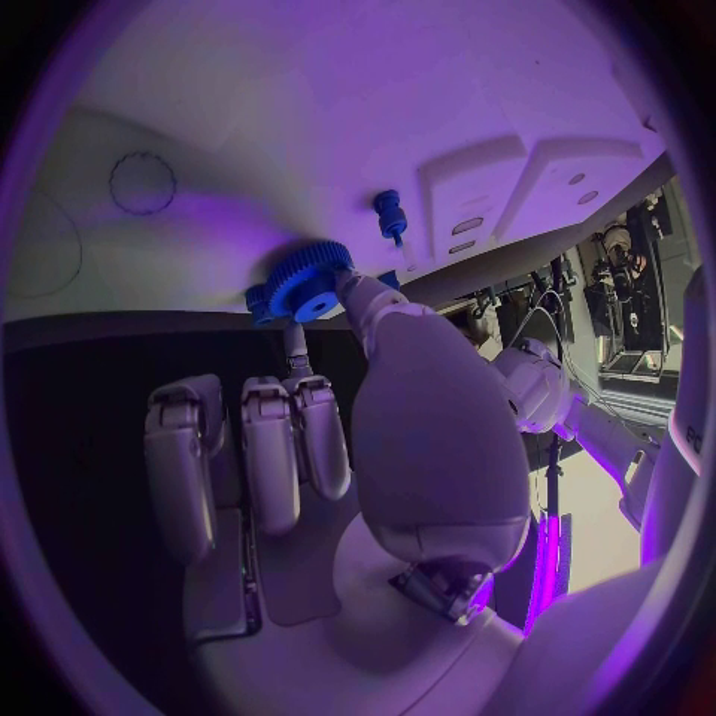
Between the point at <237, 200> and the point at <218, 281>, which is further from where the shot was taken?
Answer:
point at <218, 281>
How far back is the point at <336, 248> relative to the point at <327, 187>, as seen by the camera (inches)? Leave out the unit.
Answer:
1.6
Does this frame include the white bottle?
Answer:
No.
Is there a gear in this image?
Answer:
Yes.
